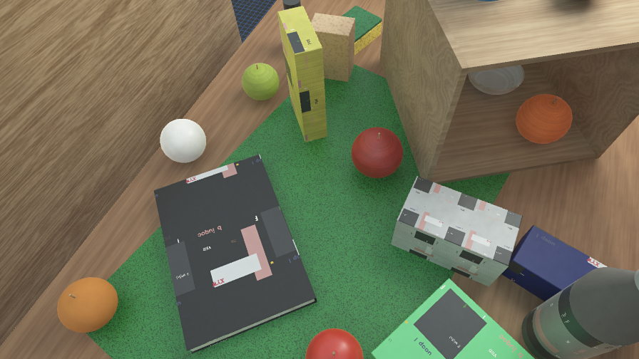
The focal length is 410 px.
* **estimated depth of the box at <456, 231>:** 47.7 centimeters
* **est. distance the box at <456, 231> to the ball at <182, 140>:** 39.3 centimeters
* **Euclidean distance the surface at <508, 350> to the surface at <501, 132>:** 33.4 centimeters
